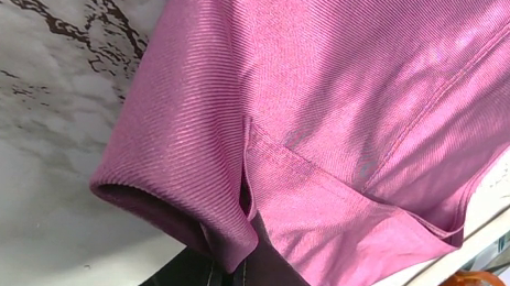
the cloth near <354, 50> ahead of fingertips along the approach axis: 2.9 cm
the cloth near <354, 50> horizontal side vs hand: Right
